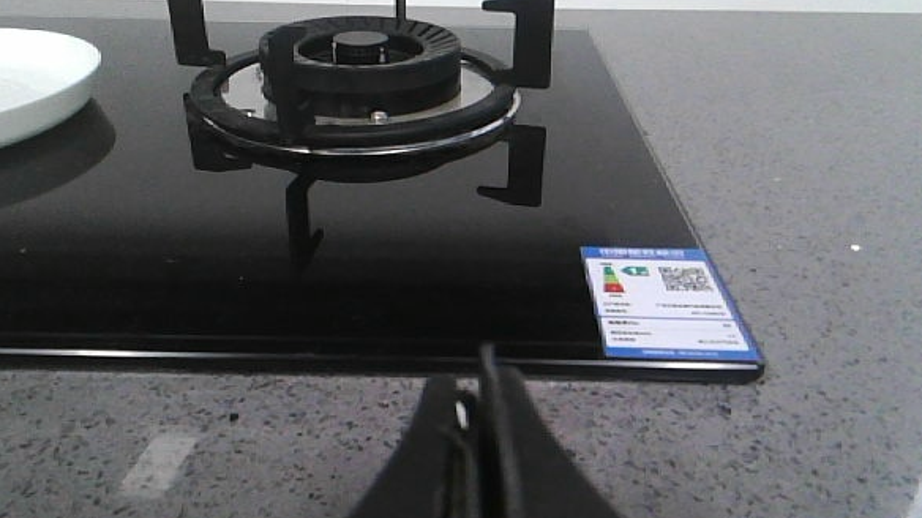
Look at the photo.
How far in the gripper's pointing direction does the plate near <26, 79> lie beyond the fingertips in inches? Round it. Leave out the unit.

14

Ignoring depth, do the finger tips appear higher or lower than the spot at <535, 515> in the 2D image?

higher

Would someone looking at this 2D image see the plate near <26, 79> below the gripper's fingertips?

no

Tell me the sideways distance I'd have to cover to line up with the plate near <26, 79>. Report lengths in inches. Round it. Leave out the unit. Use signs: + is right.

-10

